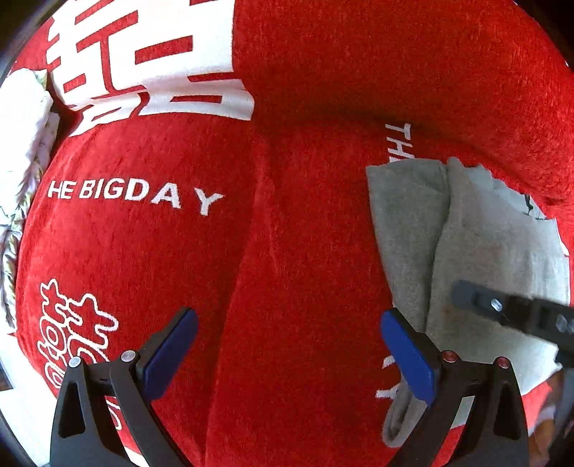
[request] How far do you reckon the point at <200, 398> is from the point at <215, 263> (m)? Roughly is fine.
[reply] About 0.12 m.
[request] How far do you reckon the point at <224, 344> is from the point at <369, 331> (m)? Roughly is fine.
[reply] About 0.12 m.
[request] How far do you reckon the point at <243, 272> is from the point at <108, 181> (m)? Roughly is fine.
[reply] About 0.19 m.
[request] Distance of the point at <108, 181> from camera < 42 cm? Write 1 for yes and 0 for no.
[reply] 1
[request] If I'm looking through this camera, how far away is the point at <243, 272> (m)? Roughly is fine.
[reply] About 0.18 m.
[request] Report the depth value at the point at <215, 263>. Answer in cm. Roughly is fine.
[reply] About 18 cm.
